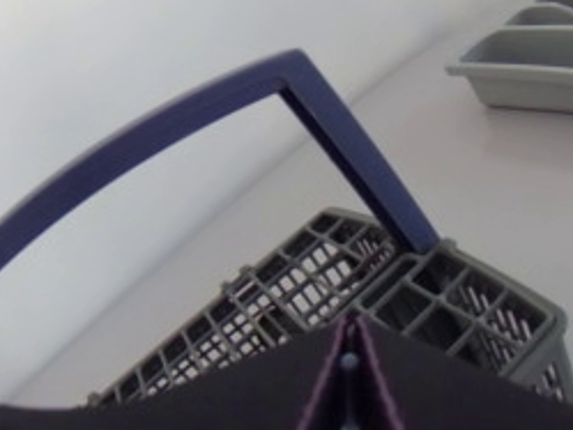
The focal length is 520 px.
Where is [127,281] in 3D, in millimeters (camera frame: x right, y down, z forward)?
(-207, 86, 652)

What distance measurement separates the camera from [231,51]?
0.663 meters

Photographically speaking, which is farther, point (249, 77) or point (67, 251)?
point (67, 251)

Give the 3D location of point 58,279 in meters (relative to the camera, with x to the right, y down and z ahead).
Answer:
(-0.289, 0.081, 0.612)

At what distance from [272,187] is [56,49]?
12.58 inches

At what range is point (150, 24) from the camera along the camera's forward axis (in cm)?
61.1

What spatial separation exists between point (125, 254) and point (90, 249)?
46 mm

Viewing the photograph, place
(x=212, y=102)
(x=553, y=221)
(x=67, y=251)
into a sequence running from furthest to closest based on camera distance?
(x=67, y=251) > (x=553, y=221) > (x=212, y=102)

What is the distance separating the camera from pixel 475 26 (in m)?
0.748

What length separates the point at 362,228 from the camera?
22.0 cm

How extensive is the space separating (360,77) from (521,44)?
0.990 feet

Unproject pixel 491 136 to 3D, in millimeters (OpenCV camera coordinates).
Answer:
(190, -73, 455)

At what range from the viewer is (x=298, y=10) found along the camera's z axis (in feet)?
2.267

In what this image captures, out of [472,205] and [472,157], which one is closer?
[472,205]

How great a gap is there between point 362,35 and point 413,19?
105 mm

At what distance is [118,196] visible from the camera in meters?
0.631

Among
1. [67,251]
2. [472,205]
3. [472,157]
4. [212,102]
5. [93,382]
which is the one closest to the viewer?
[212,102]

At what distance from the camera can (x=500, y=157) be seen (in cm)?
42.0

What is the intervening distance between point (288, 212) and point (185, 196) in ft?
0.563

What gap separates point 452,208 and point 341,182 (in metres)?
0.166

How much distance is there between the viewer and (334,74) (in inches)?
28.95

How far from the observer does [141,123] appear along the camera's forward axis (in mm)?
156

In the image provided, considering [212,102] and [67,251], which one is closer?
[212,102]
